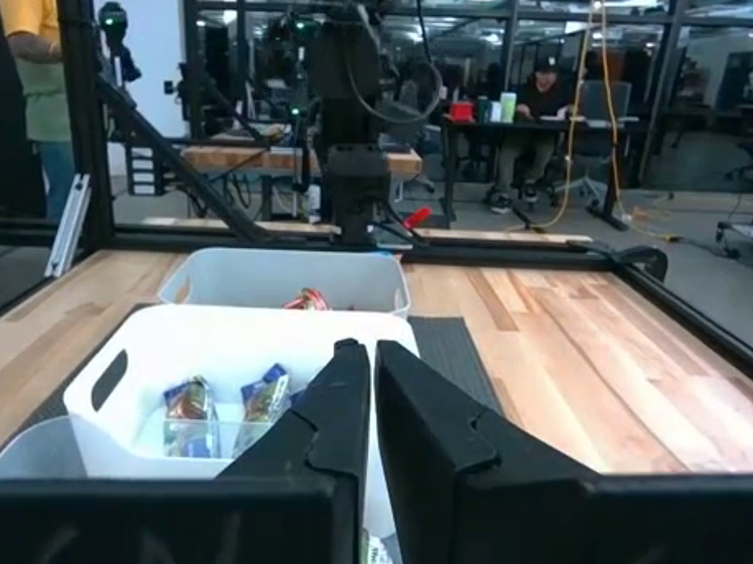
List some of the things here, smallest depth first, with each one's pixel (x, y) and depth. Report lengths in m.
snack package: [191, 429], 0.341 m
white plastic bin: [117, 395], 0.343 m
snack package: [265, 400], 0.379 m
snack package: [308, 300], 0.459 m
white plastic bin: [212, 277], 0.515 m
green cup: [508, 99], 3.782 m
red box: [459, 110], 3.880 m
office chair: [592, 147], 4.224 m
office chair: [479, 161], 4.252 m

